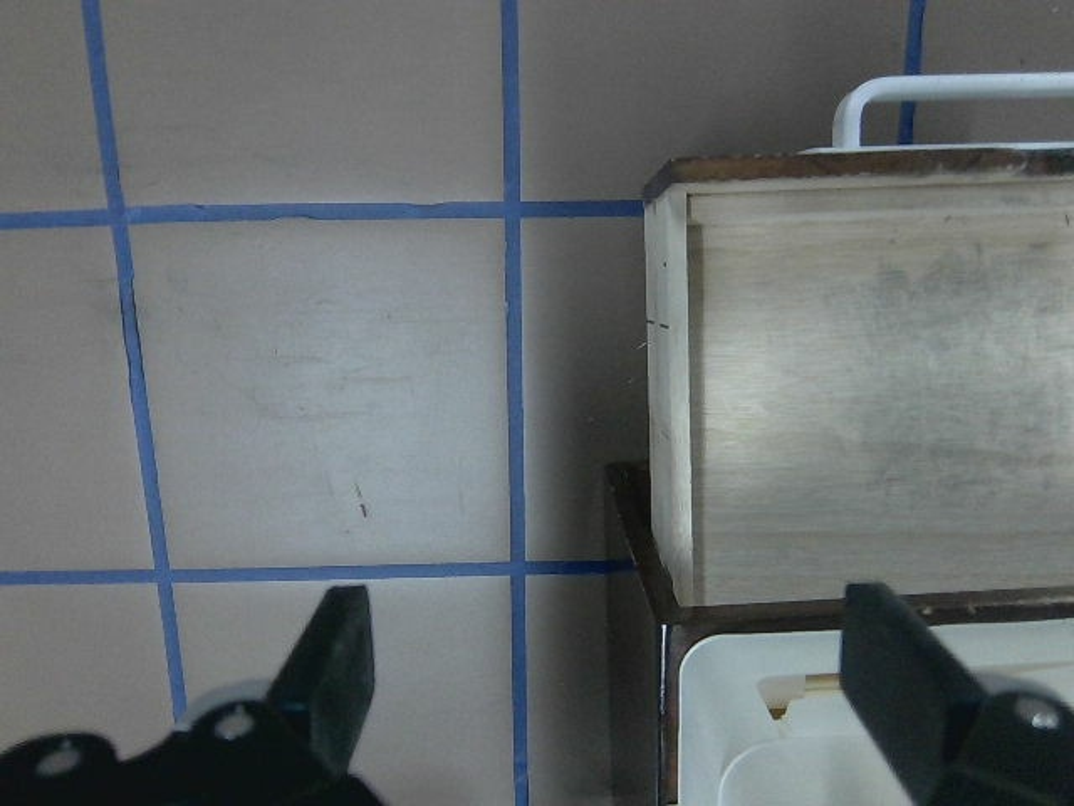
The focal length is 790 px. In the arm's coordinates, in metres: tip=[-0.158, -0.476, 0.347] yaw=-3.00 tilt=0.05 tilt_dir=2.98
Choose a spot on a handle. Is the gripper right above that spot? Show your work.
Handle: pixel (985, 84)
Where the gripper would land: (558, 345)
Offset right in the picture ≈ 0.211 m
Offset up in the picture ≈ 0.137 m
Picture right, in the arm's axes = (cos(yaw), sin(yaw)) = (cos(-3.00), sin(-3.00)) = (-0.990, -0.141)
Picture up, in the arm's axes = (-sin(yaw), cos(yaw)) = (0.141, -0.990)
Move = offset right × picture right + offset up × picture up = 0.211 × (-0.990, -0.141) + 0.137 × (0.141, -0.990) = (-0.190, -0.165) m
Goal = tip + move = (-0.158, -0.476) + (-0.190, -0.165) = (-0.348, -0.641) m
Distance to move = √((-0.190)² + (-0.165)²) = 0.252 m
Lined up (within 0.02 m)? 0.252 ≥ 0.02, so no
